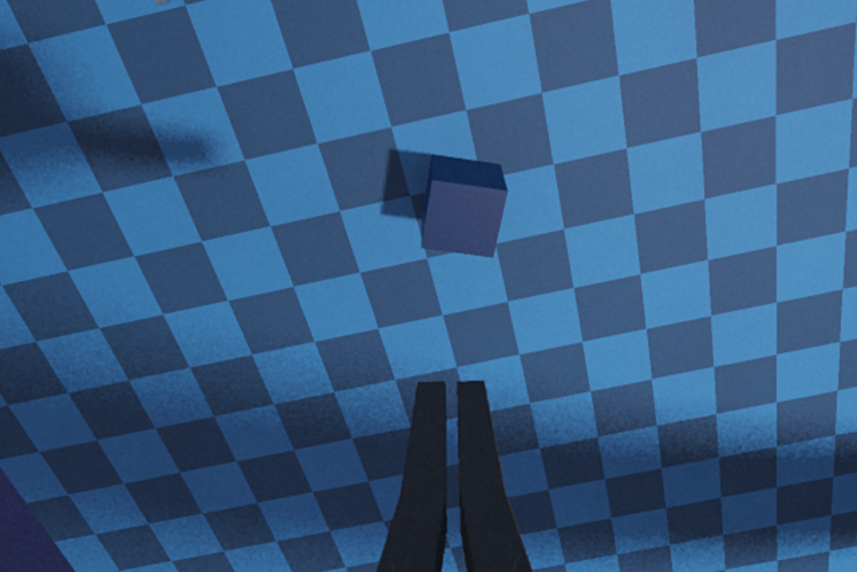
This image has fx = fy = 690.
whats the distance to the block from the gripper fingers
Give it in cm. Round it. Around 10cm
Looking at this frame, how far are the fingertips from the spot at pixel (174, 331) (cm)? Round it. Around 18cm
